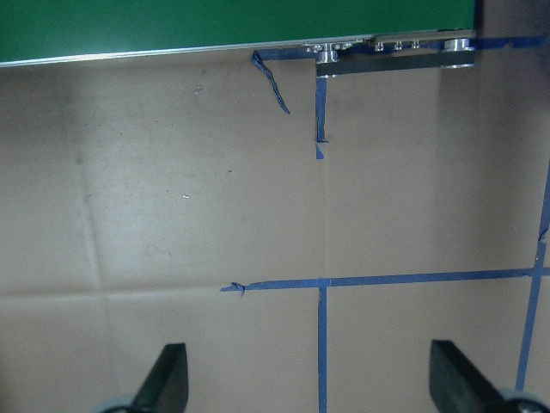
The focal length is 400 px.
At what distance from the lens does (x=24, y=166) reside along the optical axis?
0.407 meters

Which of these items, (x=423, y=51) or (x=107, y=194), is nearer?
(x=423, y=51)

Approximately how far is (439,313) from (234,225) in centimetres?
25.5

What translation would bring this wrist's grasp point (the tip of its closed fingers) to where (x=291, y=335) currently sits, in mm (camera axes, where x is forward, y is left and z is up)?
(303, -6, -92)

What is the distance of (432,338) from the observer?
46.6 cm

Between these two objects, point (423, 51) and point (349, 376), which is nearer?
point (423, 51)

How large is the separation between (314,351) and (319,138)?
248mm

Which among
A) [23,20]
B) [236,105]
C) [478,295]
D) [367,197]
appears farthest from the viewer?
[478,295]

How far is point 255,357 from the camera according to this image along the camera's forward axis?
1.545ft

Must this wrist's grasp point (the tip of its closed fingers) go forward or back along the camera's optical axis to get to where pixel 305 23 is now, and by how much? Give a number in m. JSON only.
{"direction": "forward", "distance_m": 0.145}

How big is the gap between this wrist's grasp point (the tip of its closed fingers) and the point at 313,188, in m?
0.268

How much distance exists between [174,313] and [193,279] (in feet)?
0.160

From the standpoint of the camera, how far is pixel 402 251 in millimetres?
436

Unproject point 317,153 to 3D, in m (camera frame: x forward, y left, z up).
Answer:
(0.406, -0.041, 0.054)

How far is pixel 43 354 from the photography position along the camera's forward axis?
46.8 cm

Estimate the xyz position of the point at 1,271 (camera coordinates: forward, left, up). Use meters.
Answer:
(0.439, 0.304, -0.072)

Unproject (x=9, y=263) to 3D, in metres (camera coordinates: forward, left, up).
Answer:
(0.436, 0.293, -0.063)

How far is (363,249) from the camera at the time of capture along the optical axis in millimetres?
435

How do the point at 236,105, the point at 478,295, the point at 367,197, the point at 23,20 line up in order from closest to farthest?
the point at 23,20
the point at 236,105
the point at 367,197
the point at 478,295

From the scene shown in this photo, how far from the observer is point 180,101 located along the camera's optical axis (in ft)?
1.282

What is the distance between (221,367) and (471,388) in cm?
40.5

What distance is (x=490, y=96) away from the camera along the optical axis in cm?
39.1

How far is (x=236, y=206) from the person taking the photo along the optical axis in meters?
0.421

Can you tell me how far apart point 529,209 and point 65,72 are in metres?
0.491

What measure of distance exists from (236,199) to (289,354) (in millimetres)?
196

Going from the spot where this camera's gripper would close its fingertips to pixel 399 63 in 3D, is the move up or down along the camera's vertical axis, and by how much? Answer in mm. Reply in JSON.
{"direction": "up", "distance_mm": 176}

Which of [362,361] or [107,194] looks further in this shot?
[362,361]
